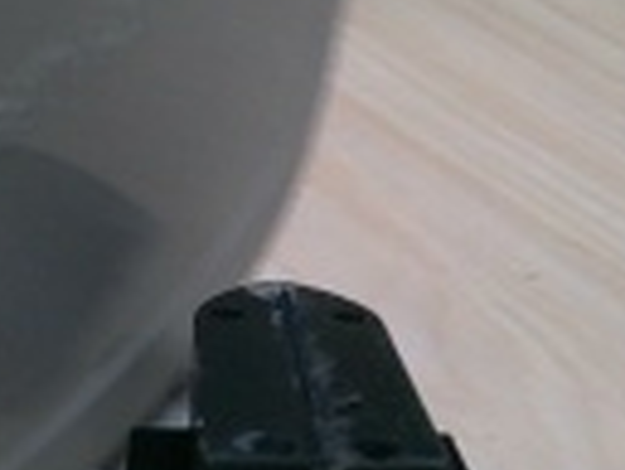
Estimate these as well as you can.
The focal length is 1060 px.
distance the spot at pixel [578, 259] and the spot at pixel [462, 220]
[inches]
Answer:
It's about 1.1 inches.
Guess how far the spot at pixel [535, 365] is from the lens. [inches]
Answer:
9.3 inches.
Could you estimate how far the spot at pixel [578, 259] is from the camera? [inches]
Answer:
Roughly 10.3 inches.
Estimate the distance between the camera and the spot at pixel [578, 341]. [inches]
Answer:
It's 9.6 inches away.
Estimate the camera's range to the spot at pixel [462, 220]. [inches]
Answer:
Around 10.6 inches.
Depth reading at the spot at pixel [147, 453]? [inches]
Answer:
It's roughly 3.5 inches from the lens.
